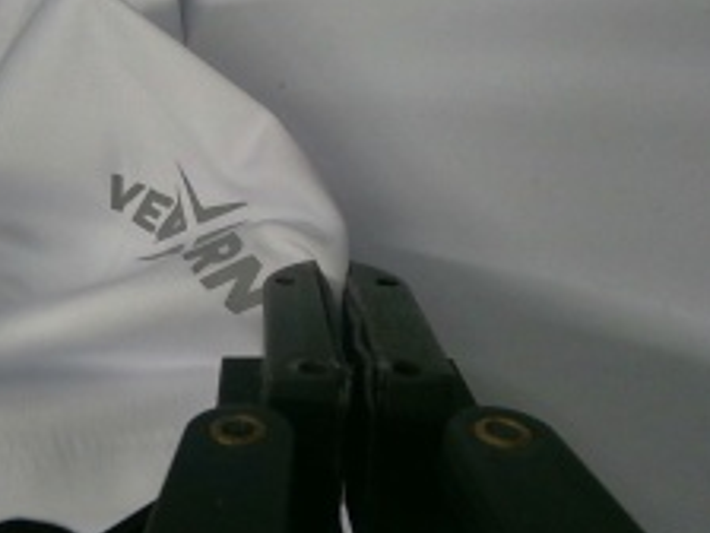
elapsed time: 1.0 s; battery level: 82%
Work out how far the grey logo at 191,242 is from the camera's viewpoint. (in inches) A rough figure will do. 5
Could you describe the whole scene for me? A dark two-fingered gripper reaches in from the bottom of the view, with its fingers close together at a fold of smooth white fabric. Grey lettering with a pointed, star-like design is printed on the fabric to the left. The rest of the background is a plain, pale grey-white surface in soft shadow.
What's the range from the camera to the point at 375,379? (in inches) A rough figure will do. 3
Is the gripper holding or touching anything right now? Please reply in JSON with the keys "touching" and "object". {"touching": true, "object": "white fabric"}
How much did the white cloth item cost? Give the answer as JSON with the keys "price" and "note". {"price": null, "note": "The price can't be told from the photo."}
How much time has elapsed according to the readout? The elapsed time is 1.0 s.
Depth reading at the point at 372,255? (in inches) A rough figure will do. 5
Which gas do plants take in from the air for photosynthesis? Carbon dioxide
